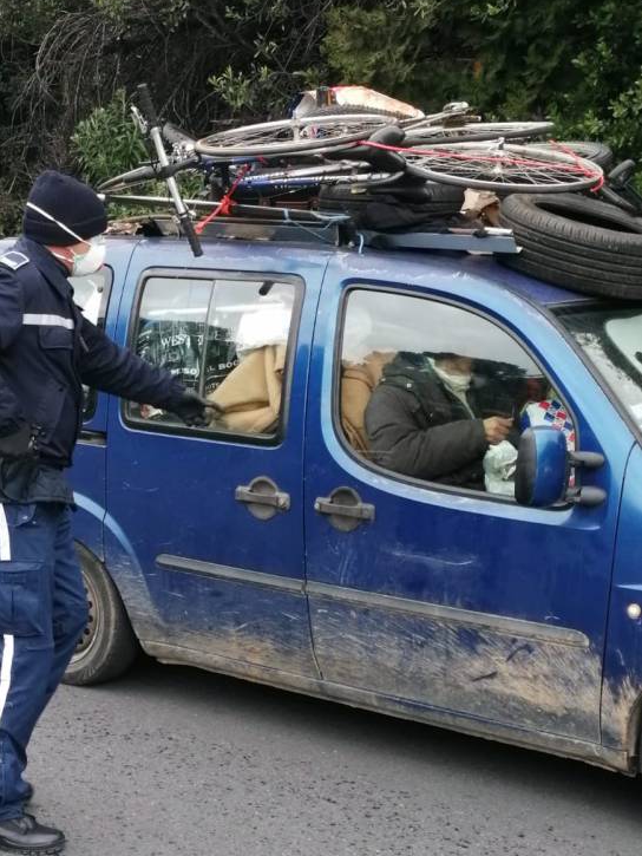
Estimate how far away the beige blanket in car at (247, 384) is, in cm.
459.0
